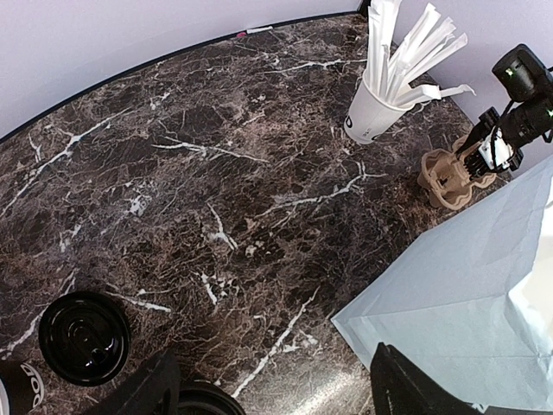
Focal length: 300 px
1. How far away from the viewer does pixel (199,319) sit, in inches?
Looks like 12.8 inches.
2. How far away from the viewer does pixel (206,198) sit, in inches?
Looks like 15.1 inches.
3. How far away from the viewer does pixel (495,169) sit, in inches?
Looks like 13.2 inches.
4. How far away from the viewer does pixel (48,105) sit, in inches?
Looks like 15.8 inches.
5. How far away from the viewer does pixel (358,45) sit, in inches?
Looks like 23.4 inches.
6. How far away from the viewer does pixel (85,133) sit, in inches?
Looks like 15.2 inches.
